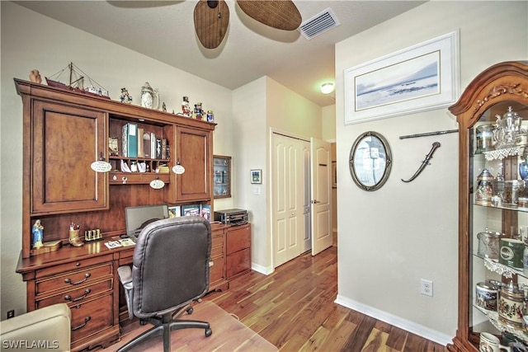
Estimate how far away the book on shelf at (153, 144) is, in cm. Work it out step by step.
Edges: (153, 132), (153, 158)
Physical size ≈ 28.9 cm
Size in pixels = 158 - 132 = 26 px
Focal length ≈ 210 px
Distance from the camera = focal length * physical size / size in pixels = 210 * 28.9 / 26 = 233.4 cm
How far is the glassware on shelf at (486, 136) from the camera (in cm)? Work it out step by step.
Edges: (485, 124), (485, 151)
Physical size ≈ 19.3 cm
Size in pixels = 151 - 124 = 27 px
Distance from the camera = focal length * physical size / size in pixels = 210 * 19.3 / 27 = 150.1 cm
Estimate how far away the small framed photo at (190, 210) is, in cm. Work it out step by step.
Edges: (181, 210), (199, 209)
Physical size ≈ 24.3 cm
Size in pixels = sqrt((199 - 181)^2 + (210 - 209)^2) = 18 px
Distance from the camera = focal length * physical size / size in pixels = 210 * 24.3 / 18 = 283.5 cm
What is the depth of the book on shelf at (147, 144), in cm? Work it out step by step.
Edges: (146, 131), (146, 158)
Physical size ≈ 29.6 cm
Size in pixels = 158 - 131 = 27 px
Distance from the camera = focal length * physical size / size in pixels = 210 * 29.6 / 27 = 230.2 cm
